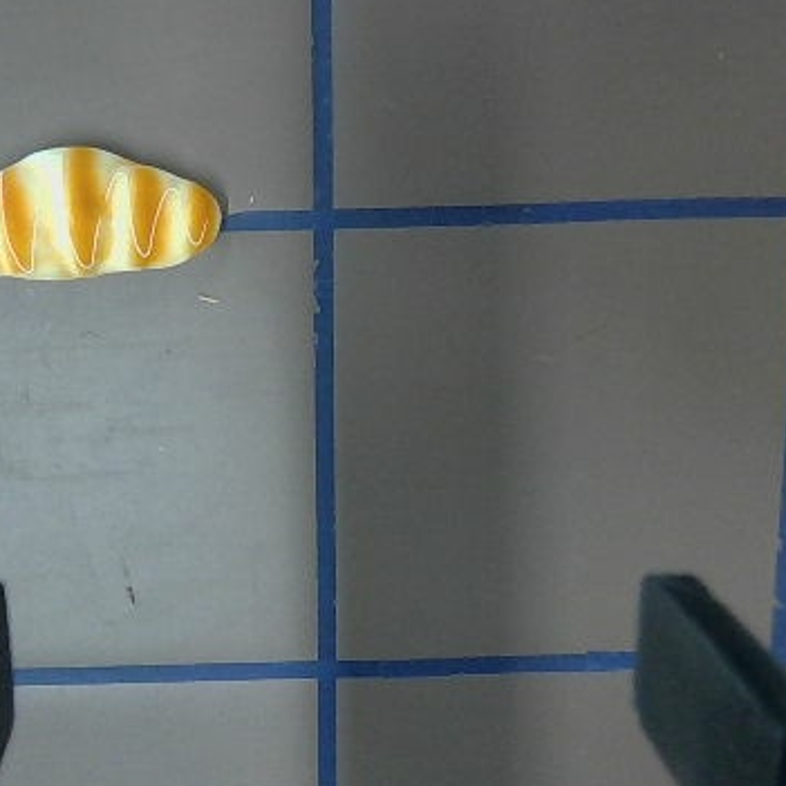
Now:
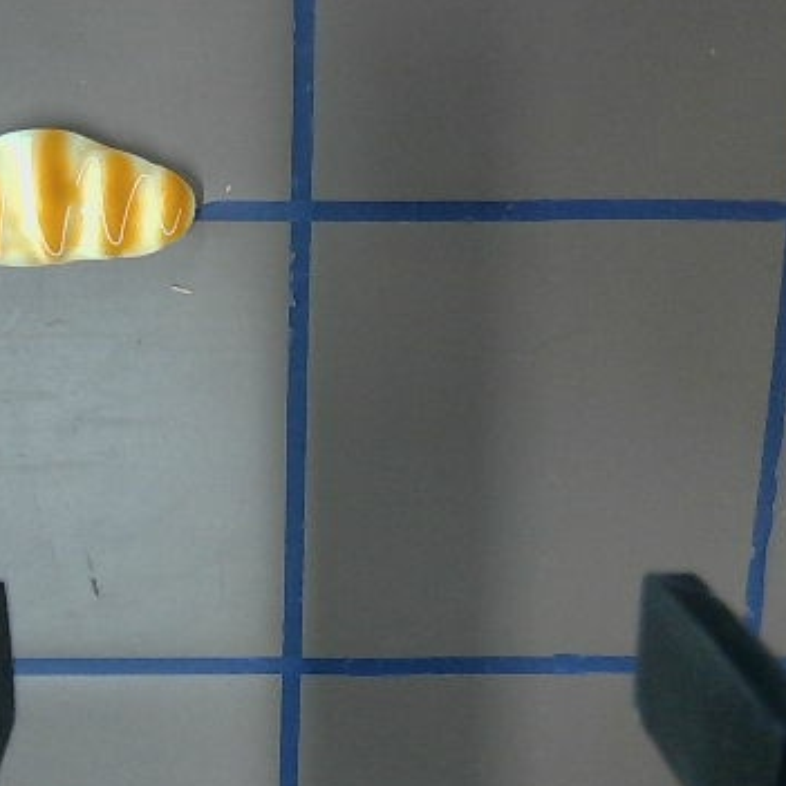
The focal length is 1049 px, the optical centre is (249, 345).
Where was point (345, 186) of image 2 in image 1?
[365, 194]
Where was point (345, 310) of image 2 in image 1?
[370, 315]
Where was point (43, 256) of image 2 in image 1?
[75, 269]
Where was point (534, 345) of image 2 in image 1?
[555, 345]
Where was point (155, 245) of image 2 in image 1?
[183, 255]
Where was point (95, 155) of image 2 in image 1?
[123, 170]
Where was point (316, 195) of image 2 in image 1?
[338, 204]
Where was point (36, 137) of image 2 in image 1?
[67, 154]
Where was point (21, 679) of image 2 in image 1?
[60, 688]
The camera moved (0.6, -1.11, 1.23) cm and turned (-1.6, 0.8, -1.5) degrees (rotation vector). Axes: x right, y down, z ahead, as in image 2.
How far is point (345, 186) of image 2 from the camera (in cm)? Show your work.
Match in image 1: (365, 194)
Lens distortion: small
With the camera's turn undone = (365, 194) rotated by (1.6, -0.8, 1.5) degrees = (355, 167)
Parallax in y = 167 - 186 = -19 px
Pixels from centre = 167 - 345 = -178 px
Depth = (focal length · move down - pixels from centre · move ahead) / parallax = (1049 · (-1.11) - (-178) · 1.23) / (-19) = (-1164.39 - (-218.94)) / (-19) = -945.45 / (-19) = 49.8 cm
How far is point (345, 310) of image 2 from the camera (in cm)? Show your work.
Match in image 1: (370, 315)
Lens distortion: small
With the camera's turn undone = (370, 315) rotated by (1.6, -0.8, 1.5) degrees = (356, 289)
Parallax in y = 289 - 310 = -21 px
Pixels from centre = 289 - 345 = -56 px
Depth = (focal length · move down - pixels from centre · move ahead) / parallax = (1049 · (-1.11) - (-56) · 1.23) / (-21) = (-1164.39 - (-68.88)) / (-21) = -1095.51 / (-21) = 52.2 cm
